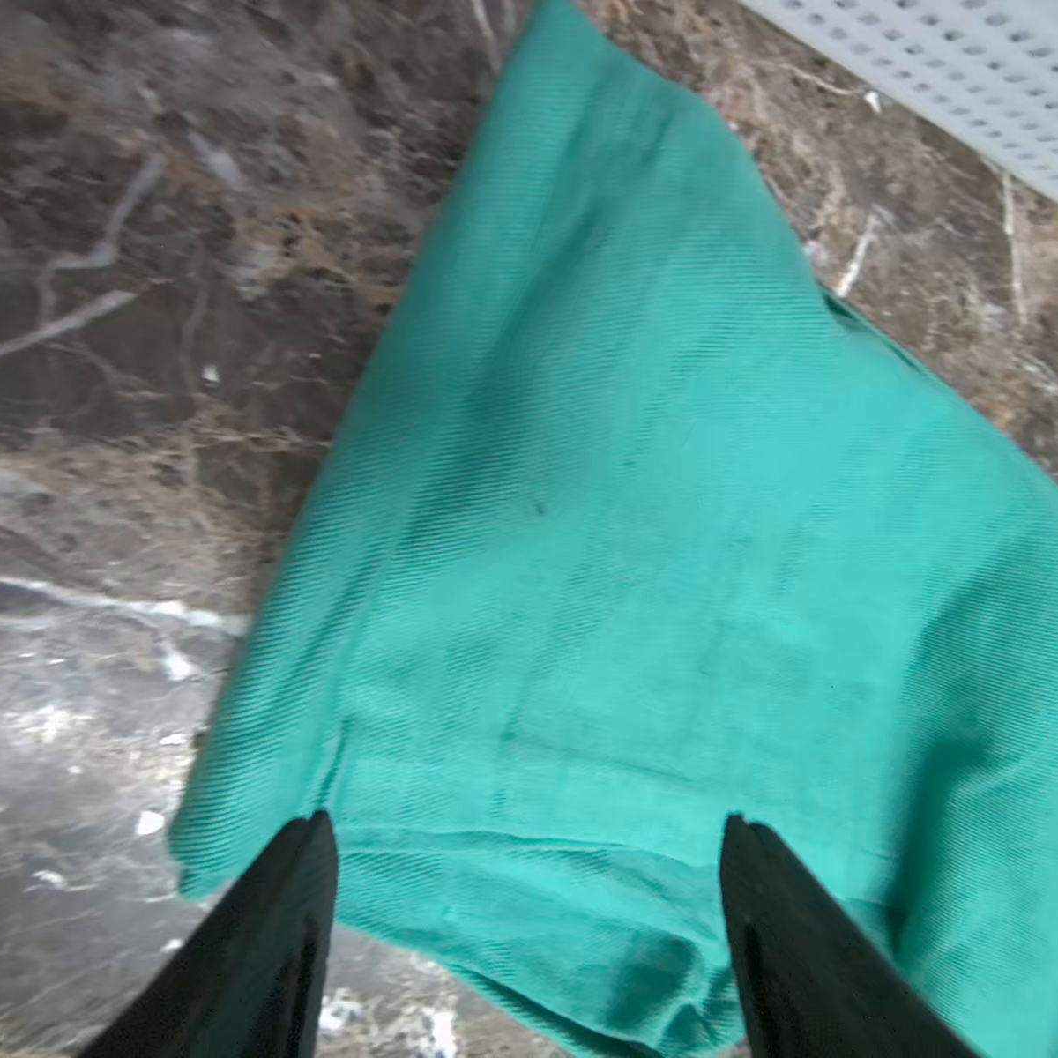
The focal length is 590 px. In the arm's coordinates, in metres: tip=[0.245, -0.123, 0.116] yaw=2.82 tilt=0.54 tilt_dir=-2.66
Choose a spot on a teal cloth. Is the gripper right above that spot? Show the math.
Teal cloth: pixel (681, 575)
Spot straight below the gripper: (441, 691)
Offset right in the image: about 0.070 m
Offset up in the image: about 0.027 m
Image right, in the arm's axes = (cos(yaw), sin(yaw)) = (cos(2.82), sin(2.82)) = (-0.949, 0.316)
Image up, in the arm's axes = (-sin(yaw), cos(yaw)) = (-0.316, -0.949)
Move = offset right * image right + offset up * image up = 0.070 * (-0.949, 0.316) + 0.027 * (-0.316, -0.949) = (-0.075, -0.004) m
Goal = tip + move = (0.245, -0.123) + (-0.075, -0.004) = (0.170, -0.127) m
Distance to move = sqrt((-0.075)^2 + (-0.004)^2) = 0.075 m
Lined up (within 0.02 m)? 0.075 >= 0.02, so no
